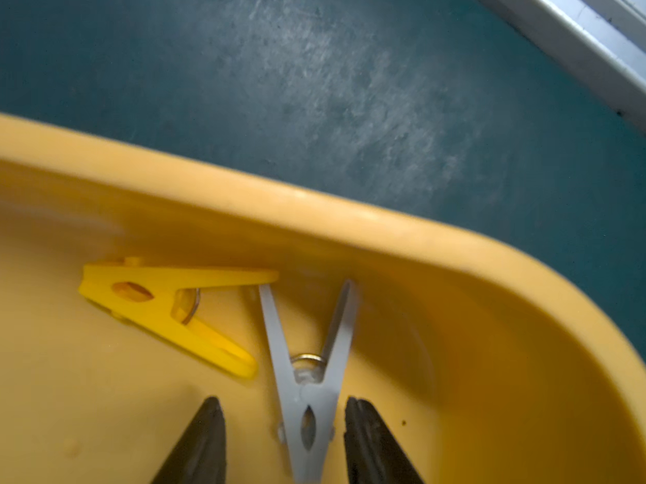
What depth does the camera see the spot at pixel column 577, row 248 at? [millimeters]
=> 137mm
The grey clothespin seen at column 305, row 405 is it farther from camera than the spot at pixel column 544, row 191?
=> No
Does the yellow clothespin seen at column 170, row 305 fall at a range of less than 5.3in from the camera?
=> Yes
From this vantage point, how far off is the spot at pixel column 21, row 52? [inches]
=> 3.9in
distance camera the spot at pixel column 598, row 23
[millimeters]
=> 137mm
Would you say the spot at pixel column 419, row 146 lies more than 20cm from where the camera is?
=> No
